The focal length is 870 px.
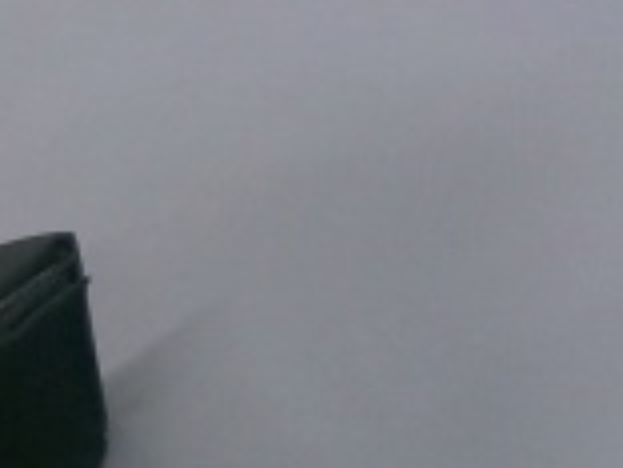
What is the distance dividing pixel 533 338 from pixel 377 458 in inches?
0.93

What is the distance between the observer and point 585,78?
125 mm

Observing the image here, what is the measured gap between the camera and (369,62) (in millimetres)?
130

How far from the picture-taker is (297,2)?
13.9cm

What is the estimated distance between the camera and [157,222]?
0.118 meters

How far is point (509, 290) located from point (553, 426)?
0.73 inches

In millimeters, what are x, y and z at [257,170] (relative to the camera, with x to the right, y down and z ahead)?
(-7, -8, 121)

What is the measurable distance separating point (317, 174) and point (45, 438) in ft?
0.170

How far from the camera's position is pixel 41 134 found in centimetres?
12.8

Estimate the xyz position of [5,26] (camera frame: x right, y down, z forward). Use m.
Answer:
(-0.045, -0.031, 0.142)

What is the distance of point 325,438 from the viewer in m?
0.099

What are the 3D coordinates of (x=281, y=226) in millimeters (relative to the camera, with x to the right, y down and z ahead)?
(-3, -1, 115)

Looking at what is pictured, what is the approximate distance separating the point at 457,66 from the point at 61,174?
5.7 centimetres

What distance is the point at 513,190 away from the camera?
0.374 ft

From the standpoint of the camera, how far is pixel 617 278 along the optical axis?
10.4 cm

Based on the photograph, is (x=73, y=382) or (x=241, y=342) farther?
(x=241, y=342)

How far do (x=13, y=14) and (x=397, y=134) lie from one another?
6.3cm

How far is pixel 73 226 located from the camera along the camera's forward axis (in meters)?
0.119

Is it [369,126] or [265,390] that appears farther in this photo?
[369,126]

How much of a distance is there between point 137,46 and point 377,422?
0.070 metres
